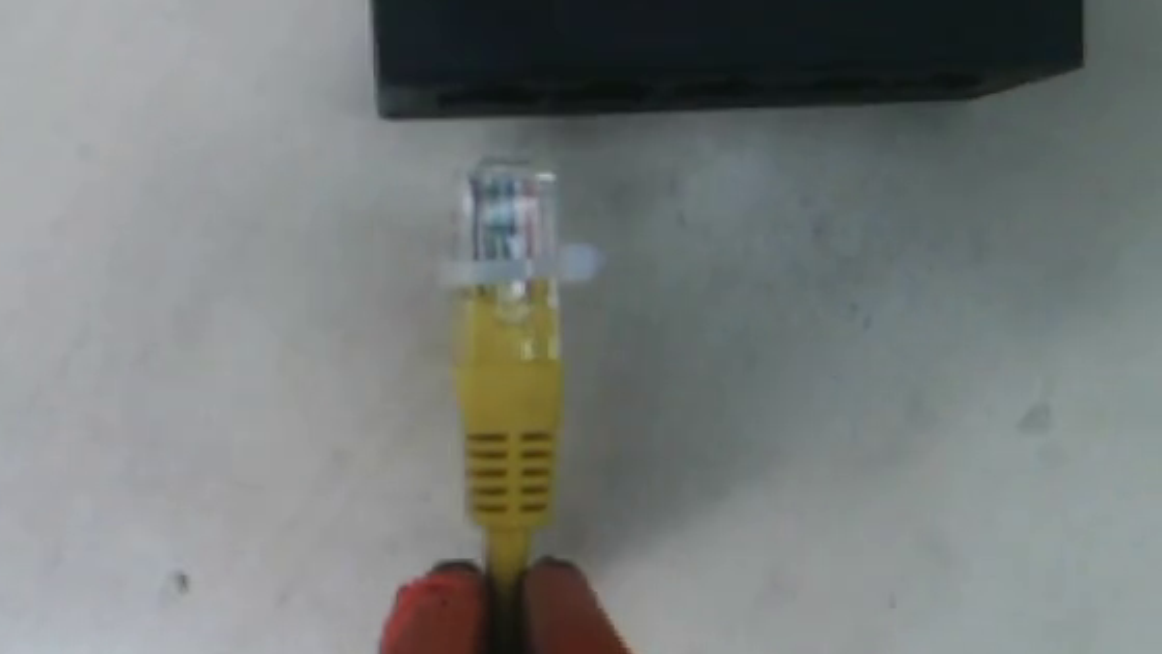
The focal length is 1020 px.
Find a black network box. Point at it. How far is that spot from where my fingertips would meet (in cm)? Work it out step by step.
Where the fingertips would meet: at (508, 635), depth ≈ 12.0 cm
Black network box: at (509, 13), depth ≈ 10.8 cm
Forward = object depth - fingertip depth = 10.8 - 12.0 = -1.2 cm
Right of the fingertips ≈ 0.0 cm
Down from the fingertips ≈ -6.9 cm
Straight-line distance = √(forward² + right² + down²) = √((-1.2)² + 0.0² + (-6.9)²) = 7.0 cm
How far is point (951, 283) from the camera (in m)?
0.141
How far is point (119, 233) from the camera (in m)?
0.127
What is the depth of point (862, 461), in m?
0.141
